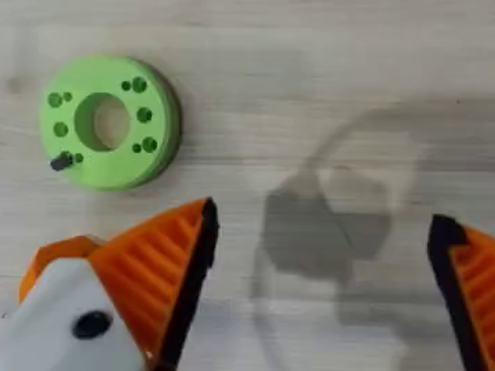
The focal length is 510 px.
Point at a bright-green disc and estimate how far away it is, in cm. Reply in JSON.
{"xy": [98, 77], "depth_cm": 32.0}
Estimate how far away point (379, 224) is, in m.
0.33
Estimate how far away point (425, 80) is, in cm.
31.9
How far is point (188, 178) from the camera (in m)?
0.34
